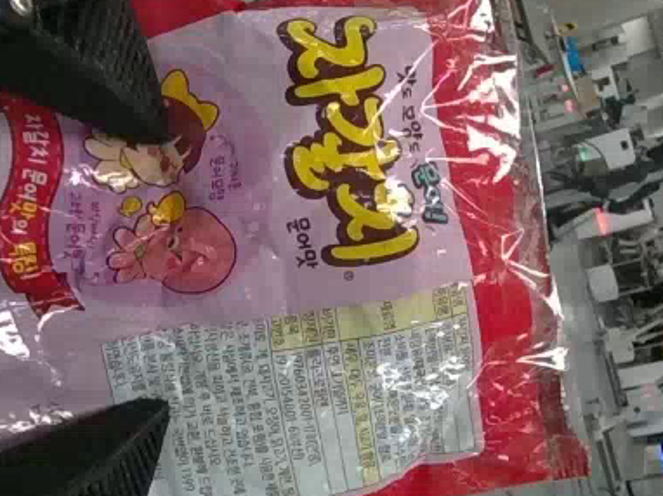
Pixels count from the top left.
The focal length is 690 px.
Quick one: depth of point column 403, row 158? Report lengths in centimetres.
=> 14.3 centimetres from the camera.
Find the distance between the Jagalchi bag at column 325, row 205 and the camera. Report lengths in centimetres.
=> I'd say 14.0 centimetres.
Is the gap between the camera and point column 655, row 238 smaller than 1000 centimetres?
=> Yes
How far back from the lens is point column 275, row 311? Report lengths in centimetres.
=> Depth: 14.0 centimetres.
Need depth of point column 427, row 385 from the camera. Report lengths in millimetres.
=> It's roughly 142 millimetres from the lens.
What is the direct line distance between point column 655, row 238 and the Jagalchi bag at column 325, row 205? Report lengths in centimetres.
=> About 715.2 centimetres apart.
